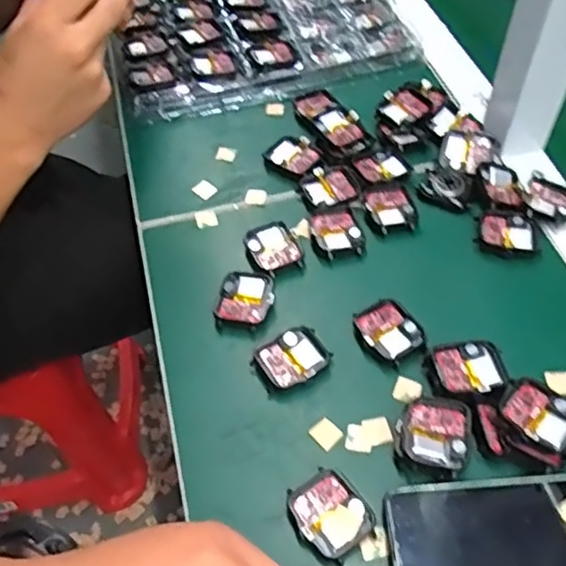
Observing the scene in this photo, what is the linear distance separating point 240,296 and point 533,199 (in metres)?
0.237

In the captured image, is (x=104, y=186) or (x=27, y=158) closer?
(x=27, y=158)

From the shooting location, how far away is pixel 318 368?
0.400 m

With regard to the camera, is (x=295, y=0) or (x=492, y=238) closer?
(x=492, y=238)

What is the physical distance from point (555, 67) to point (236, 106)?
27.0 cm

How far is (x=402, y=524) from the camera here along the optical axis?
33.7 cm

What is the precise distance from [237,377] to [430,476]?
134 millimetres

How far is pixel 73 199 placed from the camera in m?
0.614

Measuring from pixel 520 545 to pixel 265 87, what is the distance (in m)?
0.428

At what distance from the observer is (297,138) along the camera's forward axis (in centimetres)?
53.3

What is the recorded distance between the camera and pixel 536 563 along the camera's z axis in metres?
0.317

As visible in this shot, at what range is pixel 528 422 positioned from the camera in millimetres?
353

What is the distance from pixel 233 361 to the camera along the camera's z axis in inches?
16.23

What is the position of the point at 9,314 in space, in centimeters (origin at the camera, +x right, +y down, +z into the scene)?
(-27.8, 3.2, 63.5)

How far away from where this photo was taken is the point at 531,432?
1.127 feet

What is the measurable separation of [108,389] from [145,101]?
763 millimetres

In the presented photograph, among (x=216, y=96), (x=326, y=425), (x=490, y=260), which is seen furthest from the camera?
(x=216, y=96)

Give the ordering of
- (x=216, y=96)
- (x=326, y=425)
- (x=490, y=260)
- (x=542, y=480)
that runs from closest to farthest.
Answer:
(x=542, y=480) < (x=326, y=425) < (x=490, y=260) < (x=216, y=96)

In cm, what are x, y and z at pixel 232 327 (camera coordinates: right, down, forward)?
(-3.5, 3.0, 42.7)

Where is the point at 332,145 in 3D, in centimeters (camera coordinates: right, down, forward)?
(4.1, -11.5, 52.3)

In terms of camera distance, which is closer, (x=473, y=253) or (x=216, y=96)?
(x=473, y=253)

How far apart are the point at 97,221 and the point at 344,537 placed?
1.382ft

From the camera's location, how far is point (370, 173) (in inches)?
19.99
